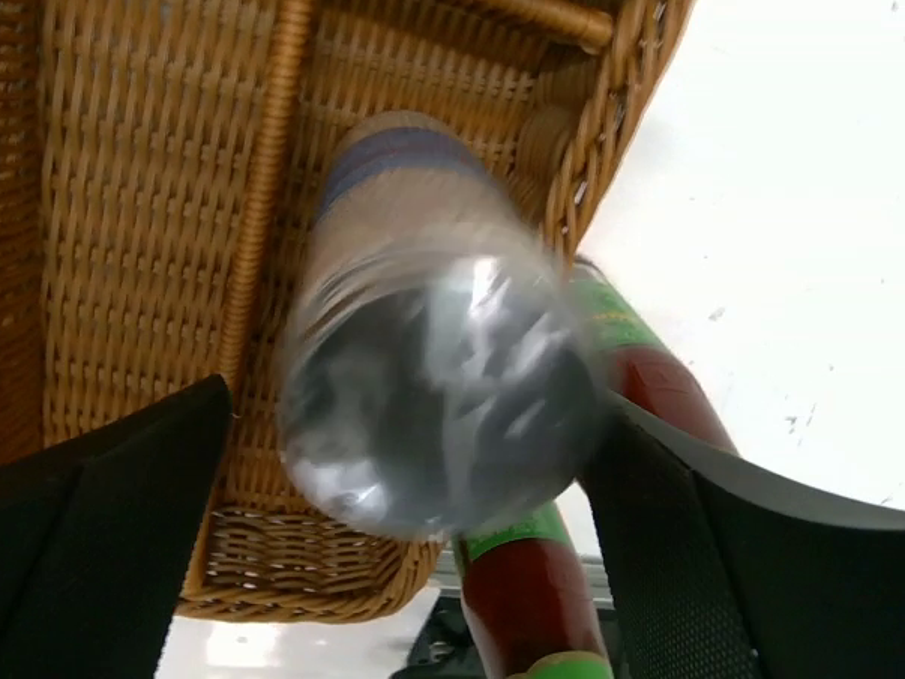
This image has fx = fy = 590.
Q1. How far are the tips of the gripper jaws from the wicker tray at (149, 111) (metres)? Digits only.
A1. 0.145

